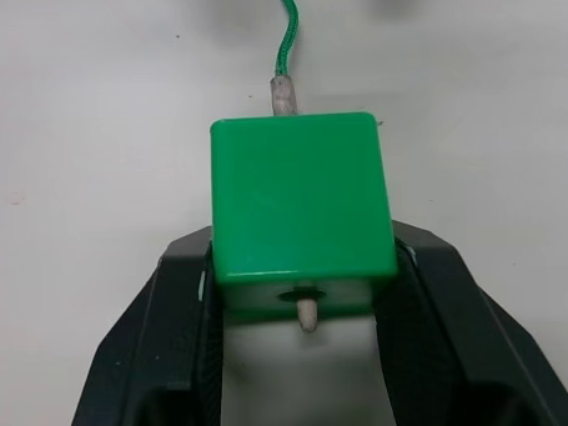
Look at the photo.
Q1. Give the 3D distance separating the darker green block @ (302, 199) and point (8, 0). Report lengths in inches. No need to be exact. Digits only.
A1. 5

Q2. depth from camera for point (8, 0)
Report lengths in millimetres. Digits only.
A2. 139

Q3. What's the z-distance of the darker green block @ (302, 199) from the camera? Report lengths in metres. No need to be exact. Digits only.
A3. 0.08

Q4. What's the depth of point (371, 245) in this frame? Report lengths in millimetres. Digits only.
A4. 76

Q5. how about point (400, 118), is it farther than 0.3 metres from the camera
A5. no

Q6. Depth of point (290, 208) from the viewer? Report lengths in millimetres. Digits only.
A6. 78

